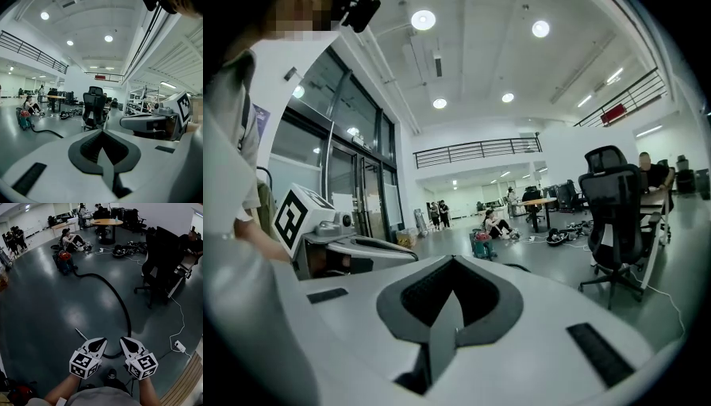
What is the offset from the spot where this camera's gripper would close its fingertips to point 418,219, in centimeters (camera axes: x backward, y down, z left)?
(-428.3, 72.9, 133.0)

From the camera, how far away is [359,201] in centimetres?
206.1

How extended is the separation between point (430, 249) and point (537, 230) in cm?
271.3

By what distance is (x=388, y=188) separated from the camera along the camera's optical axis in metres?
3.394

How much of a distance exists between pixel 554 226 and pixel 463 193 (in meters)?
5.408

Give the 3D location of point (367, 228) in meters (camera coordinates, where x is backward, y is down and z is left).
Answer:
(-2.152, 0.632, 1.797)

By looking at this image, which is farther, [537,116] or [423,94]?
[537,116]

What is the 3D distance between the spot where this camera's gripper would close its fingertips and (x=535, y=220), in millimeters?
3186

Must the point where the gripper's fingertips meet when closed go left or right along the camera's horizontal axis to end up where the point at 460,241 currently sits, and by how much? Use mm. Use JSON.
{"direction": "right", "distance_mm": 213}

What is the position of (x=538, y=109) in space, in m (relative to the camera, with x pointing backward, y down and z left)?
(-4.972, -5.013, -4.846)

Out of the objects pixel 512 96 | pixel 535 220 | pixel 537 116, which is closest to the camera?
pixel 535 220

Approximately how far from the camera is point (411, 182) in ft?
15.062

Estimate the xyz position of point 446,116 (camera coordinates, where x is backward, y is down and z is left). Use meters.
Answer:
(-5.160, -3.960, 0.332)

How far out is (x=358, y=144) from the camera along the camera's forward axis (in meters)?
2.039

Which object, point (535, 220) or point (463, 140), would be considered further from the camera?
point (463, 140)

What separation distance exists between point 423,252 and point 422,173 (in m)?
3.425

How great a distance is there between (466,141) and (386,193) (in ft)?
13.445

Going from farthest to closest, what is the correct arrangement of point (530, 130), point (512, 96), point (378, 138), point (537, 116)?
point (530, 130) → point (537, 116) → point (512, 96) → point (378, 138)

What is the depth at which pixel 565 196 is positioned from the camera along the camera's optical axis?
3.385 metres

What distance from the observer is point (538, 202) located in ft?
7.440

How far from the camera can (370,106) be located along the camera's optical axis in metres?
2.709

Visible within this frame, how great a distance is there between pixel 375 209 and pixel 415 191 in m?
2.368

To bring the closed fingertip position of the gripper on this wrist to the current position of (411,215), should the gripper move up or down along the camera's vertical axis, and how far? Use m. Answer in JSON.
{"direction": "down", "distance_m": 0.562}

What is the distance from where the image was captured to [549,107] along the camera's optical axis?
492.8cm

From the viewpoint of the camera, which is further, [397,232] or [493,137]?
[493,137]

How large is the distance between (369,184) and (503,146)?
555.9cm

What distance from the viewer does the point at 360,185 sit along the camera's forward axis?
2181 mm
